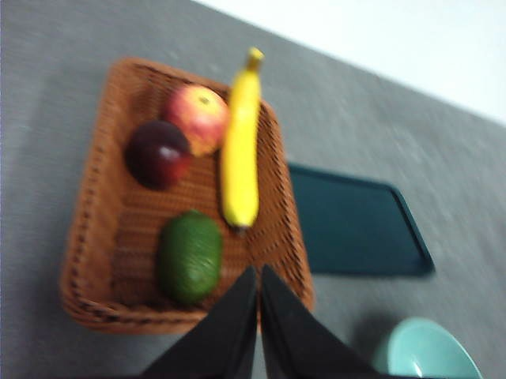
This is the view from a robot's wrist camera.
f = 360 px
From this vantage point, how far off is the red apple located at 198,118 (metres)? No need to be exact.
Approximately 0.37 m.
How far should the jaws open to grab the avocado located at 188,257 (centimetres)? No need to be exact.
Approximately 5 cm.
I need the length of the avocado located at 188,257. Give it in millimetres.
Approximately 81 mm.
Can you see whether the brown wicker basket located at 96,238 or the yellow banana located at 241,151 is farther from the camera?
The yellow banana.
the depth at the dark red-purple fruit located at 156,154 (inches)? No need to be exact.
Approximately 13 in.
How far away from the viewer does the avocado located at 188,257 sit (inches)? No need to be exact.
Approximately 11 in.
